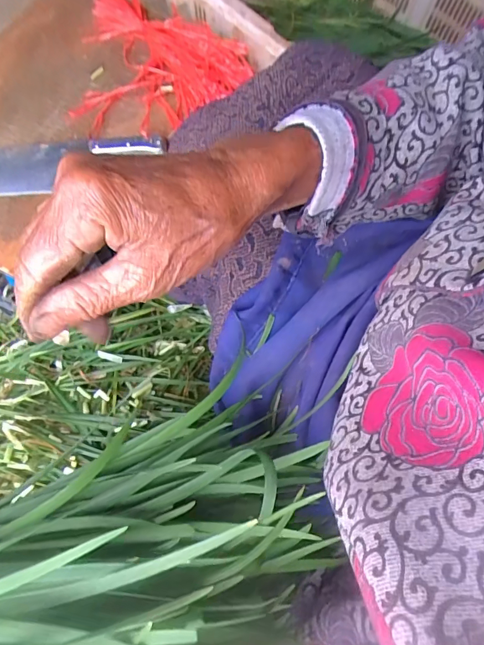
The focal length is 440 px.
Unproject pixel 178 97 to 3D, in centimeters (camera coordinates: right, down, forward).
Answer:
(-10.0, -35.7, 70.8)

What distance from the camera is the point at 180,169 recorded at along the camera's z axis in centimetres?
21.2

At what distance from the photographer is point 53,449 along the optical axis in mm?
612

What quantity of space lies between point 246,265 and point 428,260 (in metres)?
0.18

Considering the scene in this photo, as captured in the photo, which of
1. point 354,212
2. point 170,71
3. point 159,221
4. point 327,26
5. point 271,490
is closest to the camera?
point 159,221

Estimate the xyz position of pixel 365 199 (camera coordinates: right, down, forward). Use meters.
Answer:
(0.078, -0.078, 0.277)

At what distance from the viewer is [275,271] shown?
366 millimetres

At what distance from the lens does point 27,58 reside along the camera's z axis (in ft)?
2.47

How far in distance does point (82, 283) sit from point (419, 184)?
8.80 inches

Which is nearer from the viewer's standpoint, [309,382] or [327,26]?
[309,382]

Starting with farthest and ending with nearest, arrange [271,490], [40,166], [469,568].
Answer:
1. [40,166]
2. [271,490]
3. [469,568]

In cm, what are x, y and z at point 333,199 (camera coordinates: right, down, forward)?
(5.6, -7.5, 26.8)

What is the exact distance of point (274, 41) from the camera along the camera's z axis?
0.65m

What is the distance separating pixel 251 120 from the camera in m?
0.41

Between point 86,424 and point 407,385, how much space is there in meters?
0.50

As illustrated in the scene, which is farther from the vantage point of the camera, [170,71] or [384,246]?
[170,71]

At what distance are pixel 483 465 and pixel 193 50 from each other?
0.75 m

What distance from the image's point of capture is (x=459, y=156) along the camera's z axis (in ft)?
1.00

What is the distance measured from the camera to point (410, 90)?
0.881 feet

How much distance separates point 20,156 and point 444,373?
26.09 inches

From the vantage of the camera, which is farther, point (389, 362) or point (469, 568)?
point (389, 362)

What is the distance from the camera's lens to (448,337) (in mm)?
205

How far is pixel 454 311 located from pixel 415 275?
0.03 meters
